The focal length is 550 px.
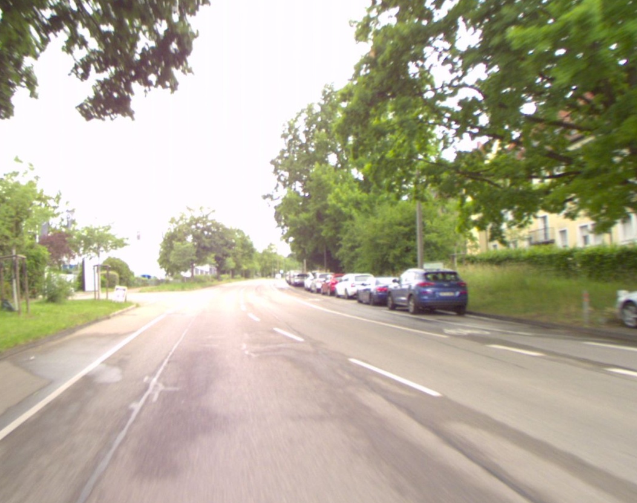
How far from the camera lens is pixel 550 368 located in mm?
10302

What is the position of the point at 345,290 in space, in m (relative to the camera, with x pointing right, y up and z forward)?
(1.22, -2.30, 32.78)

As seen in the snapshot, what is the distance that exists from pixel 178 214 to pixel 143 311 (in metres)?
53.6

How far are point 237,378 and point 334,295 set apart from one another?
1103 inches

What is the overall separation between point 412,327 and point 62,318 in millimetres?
11019

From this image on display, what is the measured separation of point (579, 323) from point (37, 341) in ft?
45.6

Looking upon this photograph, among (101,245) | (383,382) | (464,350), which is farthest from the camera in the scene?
(101,245)

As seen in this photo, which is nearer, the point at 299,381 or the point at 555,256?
the point at 299,381

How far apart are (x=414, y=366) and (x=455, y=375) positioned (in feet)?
3.51

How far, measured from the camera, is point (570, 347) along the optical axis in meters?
13.0

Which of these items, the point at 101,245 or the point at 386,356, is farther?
the point at 101,245

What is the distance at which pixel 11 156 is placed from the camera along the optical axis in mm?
16207

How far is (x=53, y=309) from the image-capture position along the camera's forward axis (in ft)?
61.5

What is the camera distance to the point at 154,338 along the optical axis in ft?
46.7

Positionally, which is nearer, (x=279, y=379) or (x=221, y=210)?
(x=279, y=379)

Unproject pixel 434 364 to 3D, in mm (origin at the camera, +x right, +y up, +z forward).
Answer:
(1991, -2082, 10597)

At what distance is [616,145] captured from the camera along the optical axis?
15.0 m

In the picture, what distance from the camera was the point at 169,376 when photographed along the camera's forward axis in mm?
8861

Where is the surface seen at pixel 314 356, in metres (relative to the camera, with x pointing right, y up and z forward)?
(-0.18, -2.19, 11.53)

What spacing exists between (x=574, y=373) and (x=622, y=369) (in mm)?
939

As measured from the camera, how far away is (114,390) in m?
7.70

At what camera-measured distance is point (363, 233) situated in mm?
45259

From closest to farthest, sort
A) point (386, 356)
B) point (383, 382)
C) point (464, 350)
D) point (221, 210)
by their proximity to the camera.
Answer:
point (383, 382) → point (386, 356) → point (464, 350) → point (221, 210)
